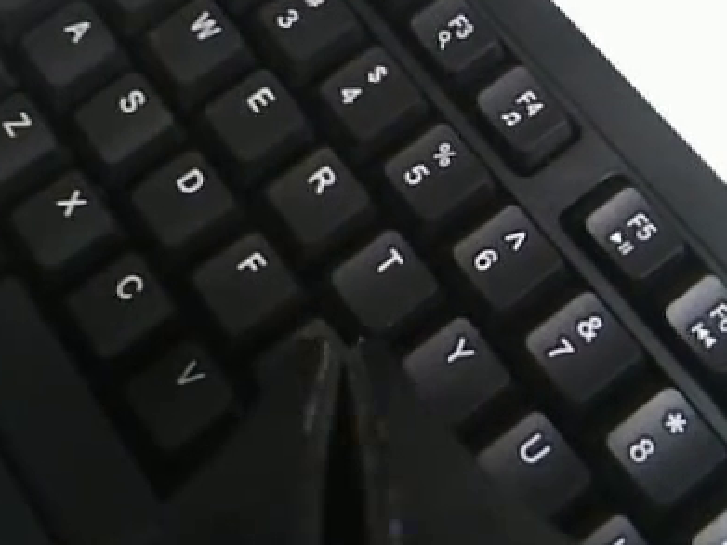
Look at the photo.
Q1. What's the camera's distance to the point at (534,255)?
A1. 0.155 meters.

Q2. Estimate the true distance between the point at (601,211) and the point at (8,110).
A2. 0.107 meters.

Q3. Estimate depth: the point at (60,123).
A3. 0.165 meters.

